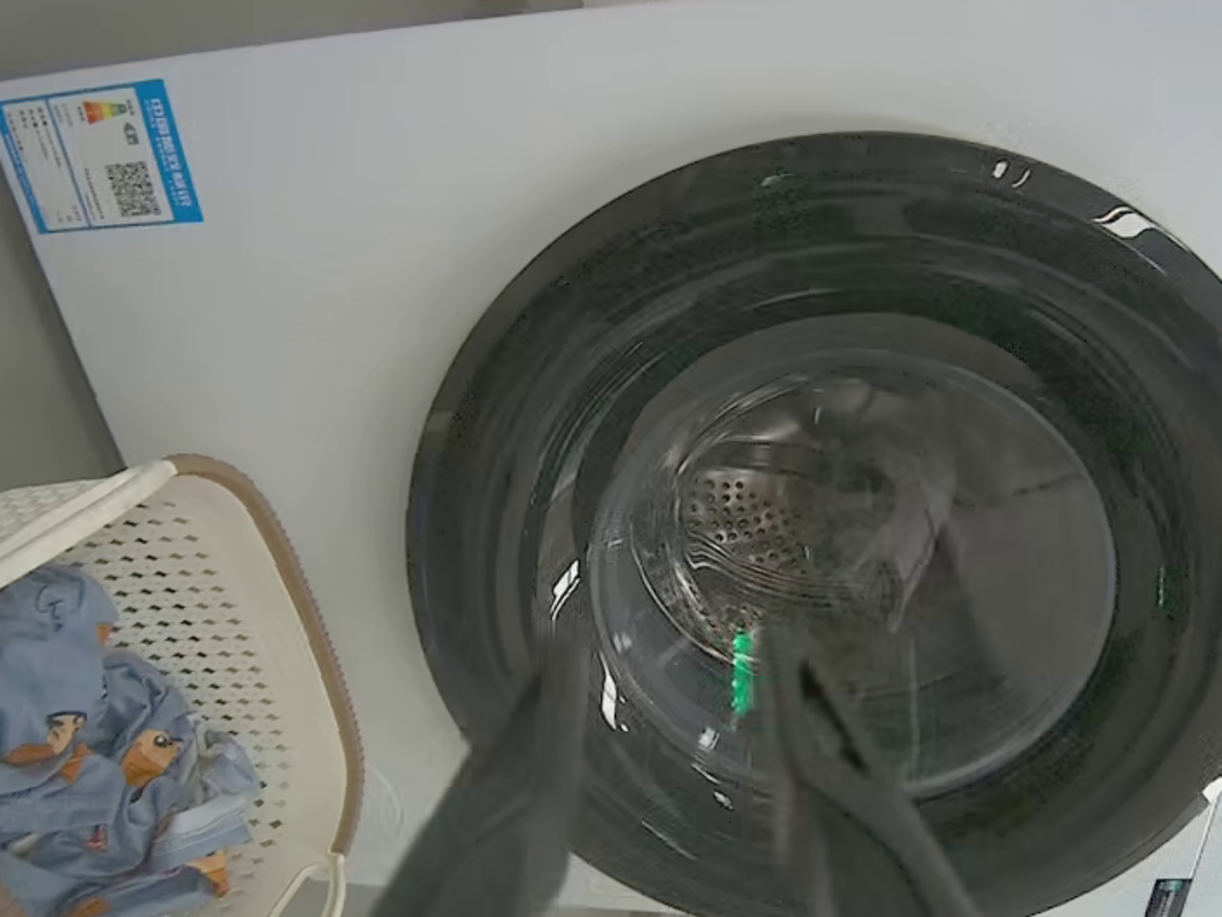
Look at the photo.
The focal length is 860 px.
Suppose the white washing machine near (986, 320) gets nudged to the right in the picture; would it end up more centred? No.
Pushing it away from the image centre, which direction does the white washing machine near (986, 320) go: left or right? Right.
